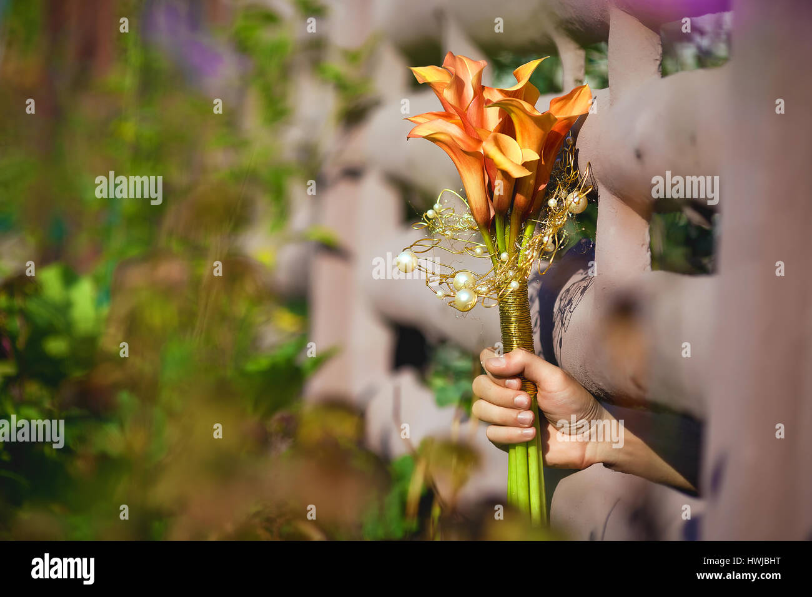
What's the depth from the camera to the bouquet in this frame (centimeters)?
52.1 centimeters
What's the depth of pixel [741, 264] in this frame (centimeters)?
48.6 centimeters
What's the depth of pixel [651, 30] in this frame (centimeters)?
57.6 centimeters
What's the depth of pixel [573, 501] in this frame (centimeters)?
64.3 centimeters
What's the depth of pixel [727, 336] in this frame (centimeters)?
49.0 centimeters
